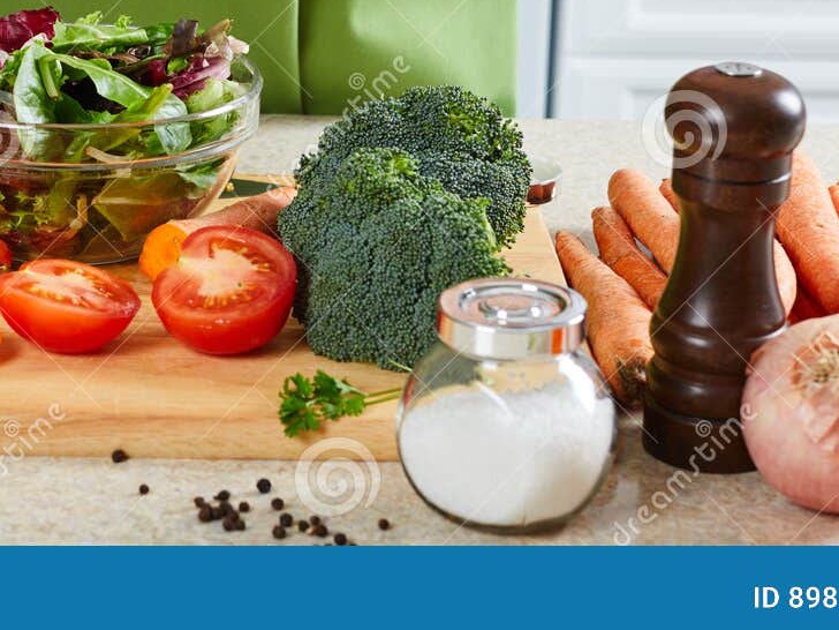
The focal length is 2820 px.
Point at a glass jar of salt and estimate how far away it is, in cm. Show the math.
Position in the image: (507, 409)
Edges: (504, 530), (512, 279)
Size in pixels = √((512 − 504)² + (530 − 279)²) = 251 px
True size ≈ 9.9 cm
Distance from the camera = focal length × true size / size in pixels = 2820 × 9.9 / 251 = 111.2 cm
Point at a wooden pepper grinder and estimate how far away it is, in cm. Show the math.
Position in the image: (719, 259)
Edges: (694, 465), (746, 64)
Size in pixels = √((746 − 694)² + (465 − 64)²) = 404 px
True size ≈ 16.8 cm
Distance from the camera = focal length × true size / size in pixels = 2820 × 16.8 / 404 = 117.3 cm
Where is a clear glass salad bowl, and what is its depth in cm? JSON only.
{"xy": [70, 171], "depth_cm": 131.5}
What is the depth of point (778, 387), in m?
1.144
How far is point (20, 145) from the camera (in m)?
1.311
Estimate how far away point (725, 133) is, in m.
1.151
